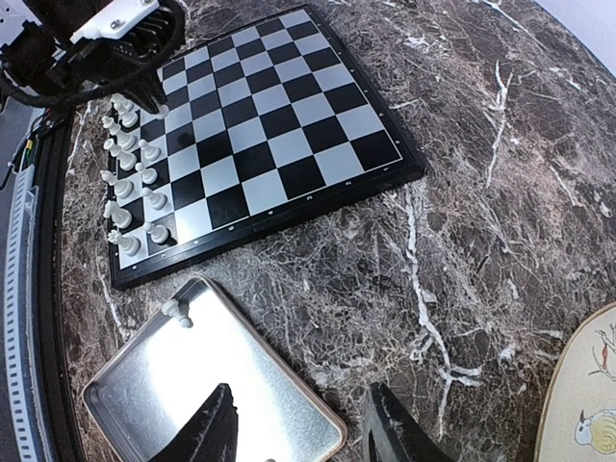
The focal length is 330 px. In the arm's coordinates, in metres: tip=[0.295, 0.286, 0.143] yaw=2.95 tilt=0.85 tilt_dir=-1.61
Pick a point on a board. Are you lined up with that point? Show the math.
Board: pixel (276, 135)
Going straight down, the gripper lands at: (334, 377)
Error right in the image ≈ -0.040 m
Error up in the image ≈ 0.195 m
Image right, in the arm's axes = (cos(yaw), sin(yaw)) = (cos(2.95), sin(2.95)) = (-0.982, 0.190)
Image up, in the arm's axes = (-sin(yaw), cos(yaw)) = (-0.190, -0.982)
Move = error right × image right + error up × image up = -0.040 × (-0.982, 0.190) + 0.195 × (-0.190, -0.982) = (0.002, -0.199) m
New position = tip + move = (0.295, 0.286) + (0.002, -0.199) = (0.297, 0.087) m
Length of the move = √(0.002² + (-0.199)²) = 0.199 m
Lined up (within 0.02 m)? 0.199 ≥ 0.02, so no
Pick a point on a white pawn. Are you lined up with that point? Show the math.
White pawn: pixel (122, 187)
Going straight down, the gripper lands at: (334, 377)
Error right in the image ≈ -0.192 m
Error up in the image ≈ 0.160 m
Image right, in the arm's axes = (cos(yaw), sin(yaw)) = (cos(2.95), sin(2.95)) = (-0.982, 0.190)
Image up, in the arm's axes = (-sin(yaw), cos(yaw)) = (-0.190, -0.982)
Move = error right × image right + error up × image up = -0.192 × (-0.982, 0.190) + 0.160 × (-0.190, -0.982) = (0.158, -0.194) m
New position = tip + move = (0.295, 0.286) + (0.158, -0.194) = (0.453, 0.092) m
Length of the move = √(0.158² + (-0.194)²) = 0.250 m
Lined up (within 0.02 m)? 0.250 ≥ 0.02, so no
